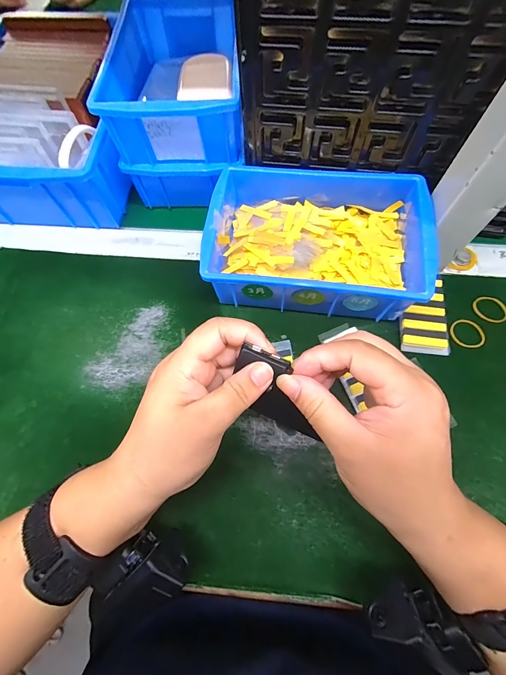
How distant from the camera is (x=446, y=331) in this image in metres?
0.292

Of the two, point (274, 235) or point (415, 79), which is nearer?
point (415, 79)

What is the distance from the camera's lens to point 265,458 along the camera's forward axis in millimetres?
260

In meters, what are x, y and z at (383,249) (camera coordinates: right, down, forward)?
(0.128, -0.086, 0.296)

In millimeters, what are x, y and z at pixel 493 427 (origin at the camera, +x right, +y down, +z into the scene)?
(206, 77, 259)

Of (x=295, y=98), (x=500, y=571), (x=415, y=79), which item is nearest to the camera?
(x=500, y=571)

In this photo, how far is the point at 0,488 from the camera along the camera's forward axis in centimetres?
26.0

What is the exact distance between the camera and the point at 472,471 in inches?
9.91

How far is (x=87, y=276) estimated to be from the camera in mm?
338

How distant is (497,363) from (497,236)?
0.156 m

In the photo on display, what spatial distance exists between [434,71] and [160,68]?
1.033ft

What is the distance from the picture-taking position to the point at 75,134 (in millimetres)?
310

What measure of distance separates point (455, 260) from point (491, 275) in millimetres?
39

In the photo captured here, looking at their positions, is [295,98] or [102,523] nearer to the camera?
[102,523]

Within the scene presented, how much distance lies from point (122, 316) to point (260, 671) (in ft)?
0.961

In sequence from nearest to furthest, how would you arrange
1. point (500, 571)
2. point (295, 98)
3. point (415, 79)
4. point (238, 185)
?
1. point (500, 571)
2. point (415, 79)
3. point (295, 98)
4. point (238, 185)

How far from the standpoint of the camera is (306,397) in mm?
169

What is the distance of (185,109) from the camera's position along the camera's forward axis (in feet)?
0.849

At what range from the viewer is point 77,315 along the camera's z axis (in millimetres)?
319

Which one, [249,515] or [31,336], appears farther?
[31,336]

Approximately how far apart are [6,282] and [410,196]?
1.428ft

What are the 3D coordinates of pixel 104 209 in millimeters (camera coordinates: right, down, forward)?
(-164, -142, 335)

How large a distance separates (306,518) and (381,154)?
321mm
